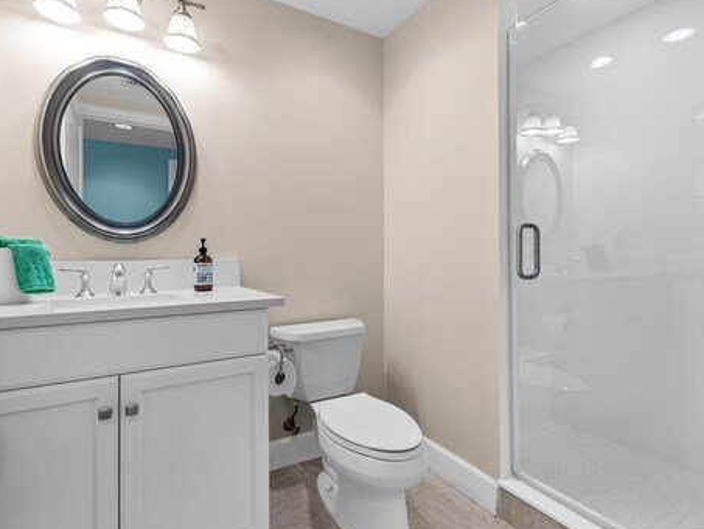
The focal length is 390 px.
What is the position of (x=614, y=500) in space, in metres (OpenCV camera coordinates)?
(0.92, 0.84, 1.54)

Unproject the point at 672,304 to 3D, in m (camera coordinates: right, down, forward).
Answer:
(1.17, 0.14, 1.57)

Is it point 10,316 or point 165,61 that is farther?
point 165,61

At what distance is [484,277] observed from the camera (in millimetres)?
1740

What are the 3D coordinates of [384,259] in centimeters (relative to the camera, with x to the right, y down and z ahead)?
(17, -4, 230)

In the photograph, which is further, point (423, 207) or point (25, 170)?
point (423, 207)

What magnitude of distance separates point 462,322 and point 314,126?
1.22 m

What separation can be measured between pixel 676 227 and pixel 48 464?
2.11 meters

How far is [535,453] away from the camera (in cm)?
170

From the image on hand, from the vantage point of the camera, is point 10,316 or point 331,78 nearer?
point 10,316

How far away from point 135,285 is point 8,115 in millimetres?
761

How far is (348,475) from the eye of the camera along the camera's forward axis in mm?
1422

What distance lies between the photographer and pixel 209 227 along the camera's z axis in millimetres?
1720

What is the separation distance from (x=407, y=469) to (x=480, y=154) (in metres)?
1.27

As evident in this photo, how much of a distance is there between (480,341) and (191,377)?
1.19 m

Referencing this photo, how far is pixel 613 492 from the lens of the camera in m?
1.57

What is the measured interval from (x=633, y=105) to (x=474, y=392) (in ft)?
4.24

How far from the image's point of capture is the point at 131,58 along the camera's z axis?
151cm

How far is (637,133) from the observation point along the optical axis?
1.55 m

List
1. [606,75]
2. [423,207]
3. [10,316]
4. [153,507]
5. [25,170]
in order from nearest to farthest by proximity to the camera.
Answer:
[10,316] < [153,507] < [25,170] < [606,75] < [423,207]

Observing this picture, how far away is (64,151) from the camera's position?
1388 millimetres

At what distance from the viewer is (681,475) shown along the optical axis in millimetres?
1591

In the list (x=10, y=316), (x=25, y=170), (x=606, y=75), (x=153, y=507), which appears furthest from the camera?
(x=606, y=75)
